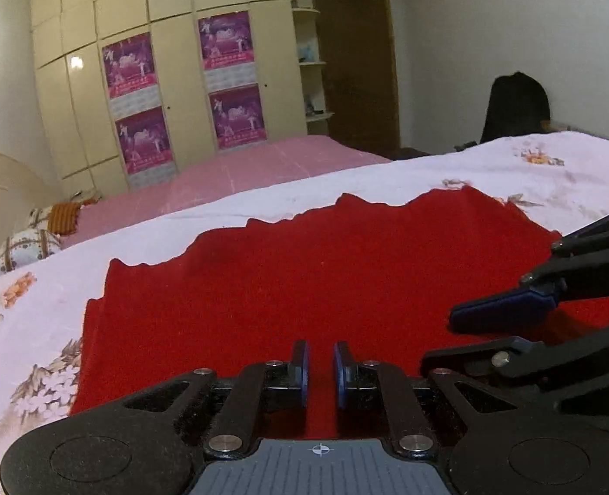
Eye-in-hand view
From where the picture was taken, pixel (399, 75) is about 3.20 m away.
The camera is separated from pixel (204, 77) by 2.20 m.
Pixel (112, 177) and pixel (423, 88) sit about 3.06 m from each other.
